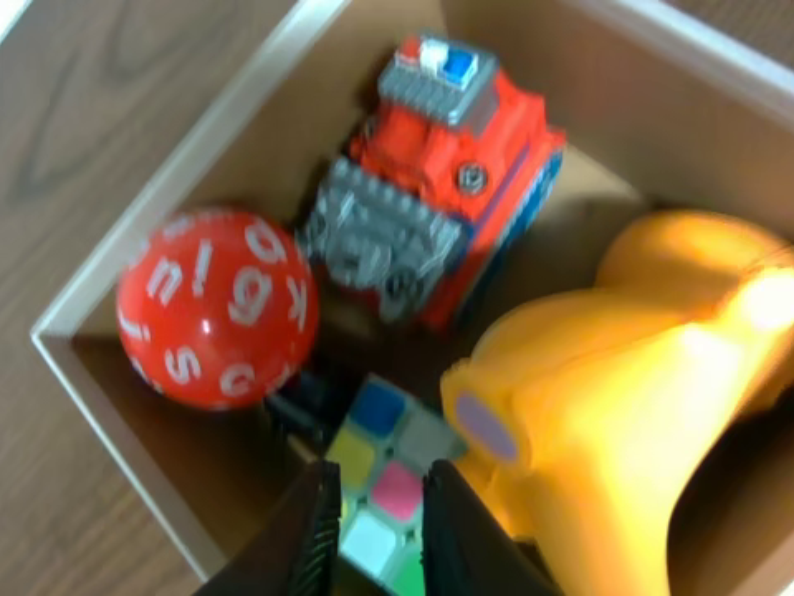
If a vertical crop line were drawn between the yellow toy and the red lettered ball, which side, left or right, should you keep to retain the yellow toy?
right
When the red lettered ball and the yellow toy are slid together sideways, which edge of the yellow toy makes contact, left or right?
left
